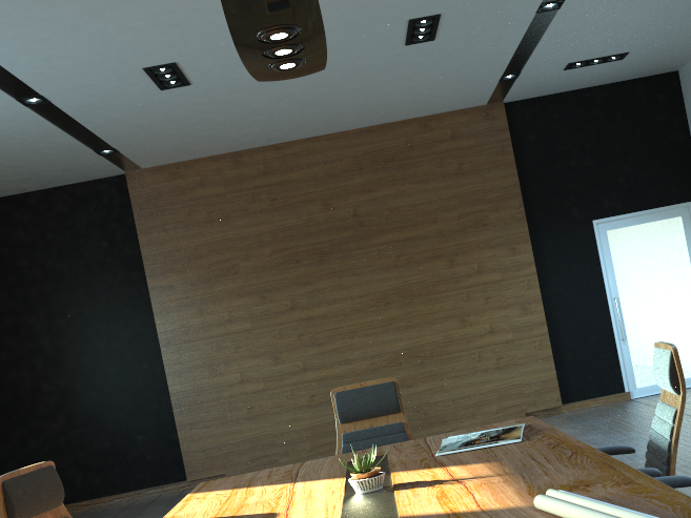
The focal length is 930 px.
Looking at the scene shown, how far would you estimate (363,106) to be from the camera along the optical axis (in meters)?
9.93

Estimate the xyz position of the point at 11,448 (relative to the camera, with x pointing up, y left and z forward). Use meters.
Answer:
(-2.18, 3.84, 10.83)

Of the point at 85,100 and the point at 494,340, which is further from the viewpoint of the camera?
the point at 494,340

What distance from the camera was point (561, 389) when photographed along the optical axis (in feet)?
35.3

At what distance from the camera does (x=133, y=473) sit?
10.8m

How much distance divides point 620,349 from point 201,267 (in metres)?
4.97

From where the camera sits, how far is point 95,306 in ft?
35.9

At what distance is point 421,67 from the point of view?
8.83m

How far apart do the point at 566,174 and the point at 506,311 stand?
5.80 ft

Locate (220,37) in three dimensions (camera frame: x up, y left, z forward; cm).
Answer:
(161, 90, 702)

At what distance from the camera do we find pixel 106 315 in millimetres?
10922

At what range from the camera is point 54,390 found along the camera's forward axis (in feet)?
35.6

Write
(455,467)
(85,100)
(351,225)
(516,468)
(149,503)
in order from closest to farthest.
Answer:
(516,468)
(455,467)
(85,100)
(149,503)
(351,225)

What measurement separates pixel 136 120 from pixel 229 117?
3.11 feet

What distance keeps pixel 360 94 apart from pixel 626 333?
4264 mm

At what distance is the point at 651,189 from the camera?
10904 mm

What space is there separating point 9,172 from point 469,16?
516 centimetres

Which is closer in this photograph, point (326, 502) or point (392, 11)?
point (326, 502)

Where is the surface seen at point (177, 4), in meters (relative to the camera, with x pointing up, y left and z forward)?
(1.63, 1.08, 6.26)

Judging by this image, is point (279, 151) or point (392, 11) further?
point (279, 151)

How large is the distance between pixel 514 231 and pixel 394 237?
1.40 meters

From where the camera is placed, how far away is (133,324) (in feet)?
35.8

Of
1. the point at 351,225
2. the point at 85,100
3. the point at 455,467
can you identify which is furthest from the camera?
the point at 351,225
